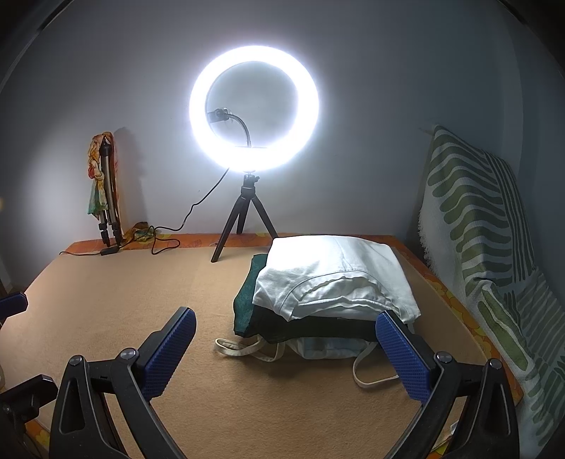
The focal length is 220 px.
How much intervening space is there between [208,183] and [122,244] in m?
0.324

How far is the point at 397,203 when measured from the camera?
65.6 cm

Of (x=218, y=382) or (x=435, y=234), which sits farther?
(x=435, y=234)

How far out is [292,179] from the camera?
57.1 cm

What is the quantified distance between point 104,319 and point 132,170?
41.8 cm

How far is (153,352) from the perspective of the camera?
6.6 cm

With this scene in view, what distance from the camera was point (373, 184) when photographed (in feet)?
2.014

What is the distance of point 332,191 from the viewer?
607mm

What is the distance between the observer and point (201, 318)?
31.7 centimetres

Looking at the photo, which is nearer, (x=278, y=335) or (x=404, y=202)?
(x=278, y=335)

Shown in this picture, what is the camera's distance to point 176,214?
571mm

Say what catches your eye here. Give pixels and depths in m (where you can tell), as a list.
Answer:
- small black tripod (248, 191): 0.469 m
- lit ring light (254, 108)
- colourful cloth (99, 184)
- folded white garment (335, 279)

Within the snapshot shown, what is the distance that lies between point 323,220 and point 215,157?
0.368 meters

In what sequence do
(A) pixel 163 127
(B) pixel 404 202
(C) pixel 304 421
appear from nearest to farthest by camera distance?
1. (C) pixel 304 421
2. (A) pixel 163 127
3. (B) pixel 404 202

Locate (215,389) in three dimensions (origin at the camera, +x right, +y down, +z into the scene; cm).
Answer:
(-8.6, 18.5, 21.9)

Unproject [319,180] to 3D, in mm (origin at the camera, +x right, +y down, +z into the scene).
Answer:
(98, -172, 584)

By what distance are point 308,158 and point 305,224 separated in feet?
0.646

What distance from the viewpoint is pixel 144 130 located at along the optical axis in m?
0.433
